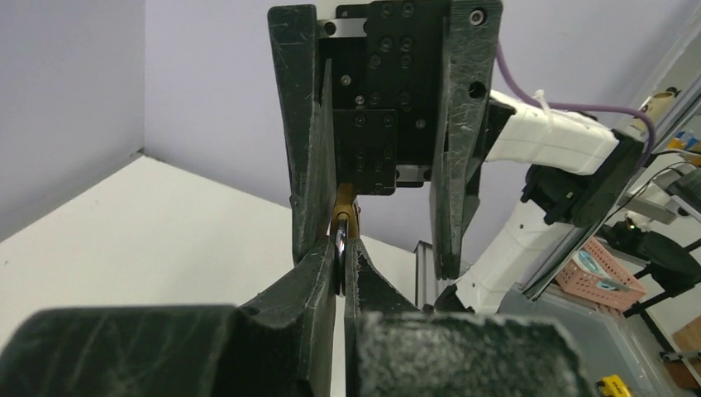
(1) What distance separates the surface at <569, 66> from the camera? Measure in cm. Digits only.
Solution: 71
(2) Is the surface at <300, 151> more in the foreground than the surface at <484, 209>? (yes/no)
Solution: Yes.
(3) Estimate, in the real 3D scene, the distance from the surface at <286, 82> to the surface at <614, 372>. Measure in cm. Digits only.
Solution: 94
(4) The surface at <614, 372> — depth? Measure in cm. Digits only.
Solution: 77
(5) Length of the straight line joining the surface at <63, 268> and the surface at <484, 209>? Measure in cm. Digits only.
Solution: 82
